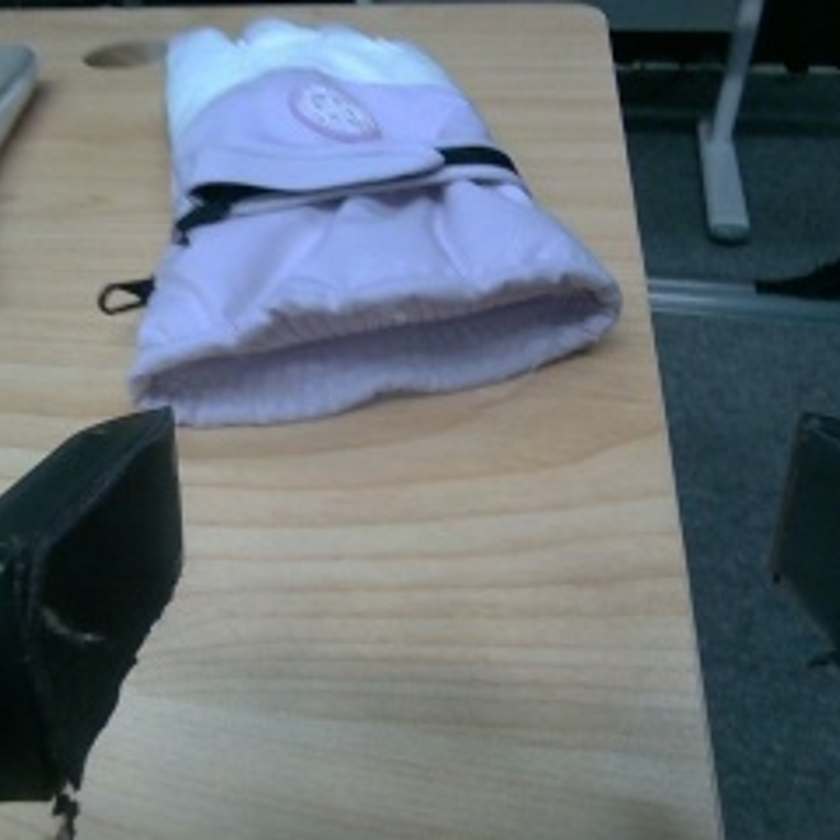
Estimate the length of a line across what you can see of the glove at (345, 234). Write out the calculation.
Real size ≈ 10.9 cm
Edges: (175, 217), (596, 261)
Apparent size = sqrt((596 - 175)^2 + (261 - 217)^2) = 423 px
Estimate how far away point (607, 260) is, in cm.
23.3
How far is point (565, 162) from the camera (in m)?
0.283
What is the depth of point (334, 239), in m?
0.185
